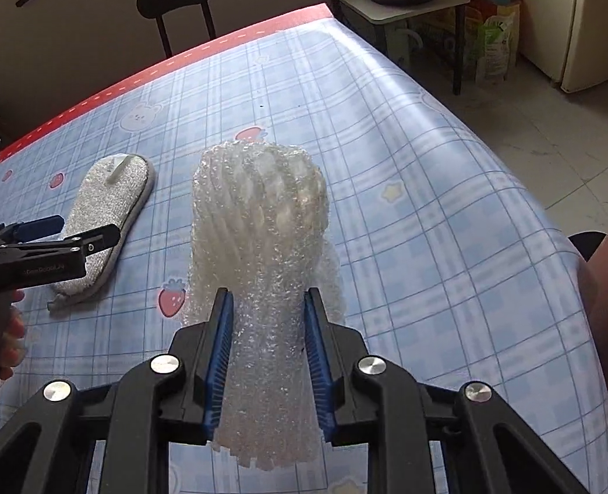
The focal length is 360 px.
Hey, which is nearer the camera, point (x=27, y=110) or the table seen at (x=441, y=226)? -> Going with the table seen at (x=441, y=226).
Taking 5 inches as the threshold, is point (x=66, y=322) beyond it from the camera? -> yes
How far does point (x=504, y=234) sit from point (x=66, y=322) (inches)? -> It's about 13.3 inches.
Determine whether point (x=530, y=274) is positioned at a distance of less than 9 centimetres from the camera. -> no
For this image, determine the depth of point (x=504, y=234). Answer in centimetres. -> Estimated at 17.8 centimetres.
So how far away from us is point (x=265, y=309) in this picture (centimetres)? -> Point (x=265, y=309) sits about 13.2 centimetres away.
